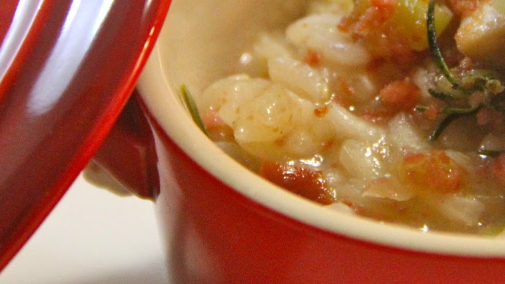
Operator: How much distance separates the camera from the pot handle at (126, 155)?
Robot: about 18.9 cm
